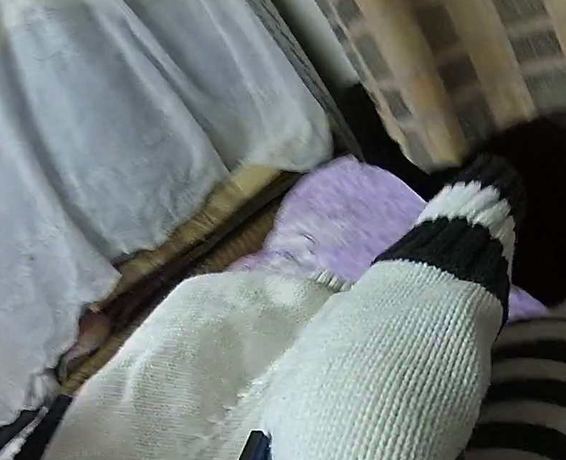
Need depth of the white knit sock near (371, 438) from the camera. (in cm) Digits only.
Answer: 8.1
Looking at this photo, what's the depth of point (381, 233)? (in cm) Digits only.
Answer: 42.8
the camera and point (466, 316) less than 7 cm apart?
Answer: no
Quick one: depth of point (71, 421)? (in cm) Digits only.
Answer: 14.4
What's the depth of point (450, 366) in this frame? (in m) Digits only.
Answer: 0.093
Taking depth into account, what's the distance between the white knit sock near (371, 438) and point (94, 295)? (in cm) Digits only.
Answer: 71.4
